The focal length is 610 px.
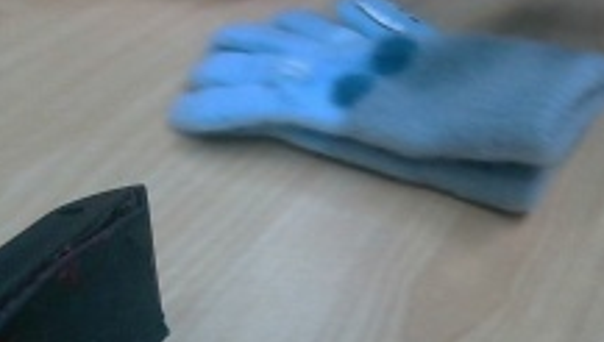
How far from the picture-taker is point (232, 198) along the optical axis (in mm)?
184

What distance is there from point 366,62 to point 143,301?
0.446 ft

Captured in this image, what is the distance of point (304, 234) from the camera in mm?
171

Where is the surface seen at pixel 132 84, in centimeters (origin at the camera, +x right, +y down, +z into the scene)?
(-6.0, -3.1, 23.1)

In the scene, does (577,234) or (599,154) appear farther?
(599,154)

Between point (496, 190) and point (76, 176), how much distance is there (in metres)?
0.126

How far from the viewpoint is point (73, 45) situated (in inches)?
9.92

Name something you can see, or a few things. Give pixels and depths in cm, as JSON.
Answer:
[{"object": "glove", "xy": [416, 101], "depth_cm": 18.3}]

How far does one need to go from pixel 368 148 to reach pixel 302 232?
0.112 ft

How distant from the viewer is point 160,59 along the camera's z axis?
24.2cm

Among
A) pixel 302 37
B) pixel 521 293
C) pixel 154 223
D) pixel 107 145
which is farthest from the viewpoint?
pixel 302 37

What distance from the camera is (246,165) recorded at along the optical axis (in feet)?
0.637

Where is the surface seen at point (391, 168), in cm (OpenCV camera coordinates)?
(2.8, -0.1, 18.3)

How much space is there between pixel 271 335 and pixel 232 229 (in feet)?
0.123

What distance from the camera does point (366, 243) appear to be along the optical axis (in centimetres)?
16.7

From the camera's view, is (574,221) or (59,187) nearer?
(574,221)

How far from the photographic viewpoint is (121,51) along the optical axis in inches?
9.80

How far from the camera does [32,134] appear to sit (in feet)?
0.690
